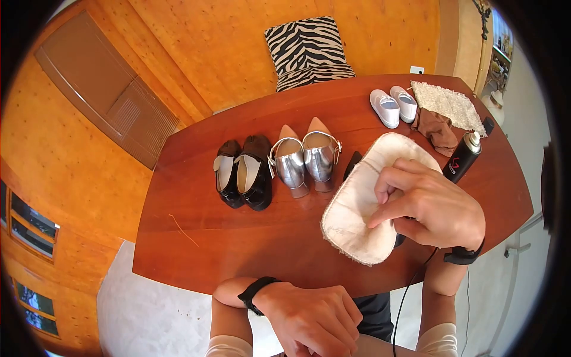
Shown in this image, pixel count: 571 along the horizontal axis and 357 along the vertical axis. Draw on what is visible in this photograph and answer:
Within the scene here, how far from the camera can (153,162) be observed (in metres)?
1.720

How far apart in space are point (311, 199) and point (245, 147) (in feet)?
0.855

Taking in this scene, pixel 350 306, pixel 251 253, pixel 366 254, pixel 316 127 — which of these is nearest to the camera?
pixel 350 306

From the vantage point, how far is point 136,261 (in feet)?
1.859

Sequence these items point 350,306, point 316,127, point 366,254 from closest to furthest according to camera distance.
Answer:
point 350,306
point 366,254
point 316,127

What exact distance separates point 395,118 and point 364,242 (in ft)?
1.332

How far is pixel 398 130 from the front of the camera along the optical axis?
0.442 m

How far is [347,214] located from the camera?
9.39 inches

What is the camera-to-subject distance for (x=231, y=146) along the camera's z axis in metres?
0.588

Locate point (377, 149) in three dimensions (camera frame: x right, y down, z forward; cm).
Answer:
(14.3, -5.4, 22.5)

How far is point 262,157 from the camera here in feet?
1.571

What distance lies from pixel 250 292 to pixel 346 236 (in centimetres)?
15.6

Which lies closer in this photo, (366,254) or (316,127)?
(366,254)

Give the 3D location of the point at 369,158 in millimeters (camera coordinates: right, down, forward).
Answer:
(132, -41, 232)

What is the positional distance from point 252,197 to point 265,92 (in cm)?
184.5

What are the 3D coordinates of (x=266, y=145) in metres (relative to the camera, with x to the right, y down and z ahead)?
(-0.029, -0.125, 0.537)

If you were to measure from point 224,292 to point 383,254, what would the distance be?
0.287 meters

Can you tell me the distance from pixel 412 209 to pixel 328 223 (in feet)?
0.423

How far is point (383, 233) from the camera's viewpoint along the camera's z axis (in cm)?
20.1

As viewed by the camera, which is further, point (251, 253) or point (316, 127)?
point (316, 127)

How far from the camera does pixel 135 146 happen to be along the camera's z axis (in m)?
1.453

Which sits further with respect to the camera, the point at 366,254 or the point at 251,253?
the point at 251,253

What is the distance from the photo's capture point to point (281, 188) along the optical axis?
0.491 metres
